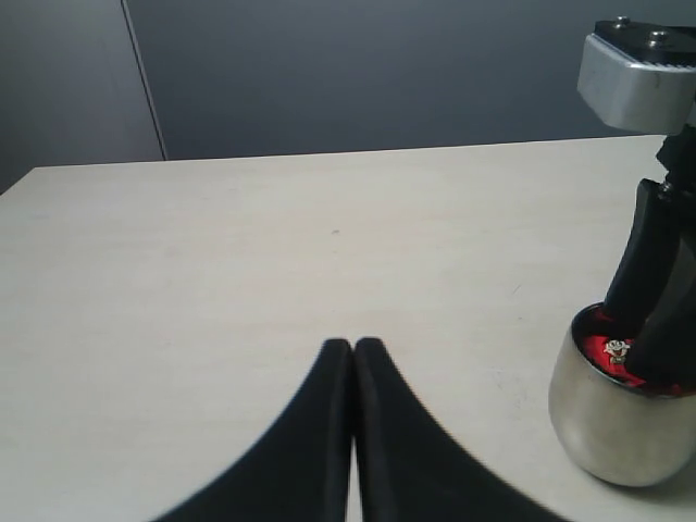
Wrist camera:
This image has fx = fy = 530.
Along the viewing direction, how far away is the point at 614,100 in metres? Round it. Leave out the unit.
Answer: 0.20
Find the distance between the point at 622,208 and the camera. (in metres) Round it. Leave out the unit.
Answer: 0.57
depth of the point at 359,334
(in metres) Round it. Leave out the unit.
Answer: 0.42
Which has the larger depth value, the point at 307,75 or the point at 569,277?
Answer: point at 307,75
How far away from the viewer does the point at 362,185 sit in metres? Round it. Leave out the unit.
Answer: 0.64
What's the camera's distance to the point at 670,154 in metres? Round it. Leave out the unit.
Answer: 0.24
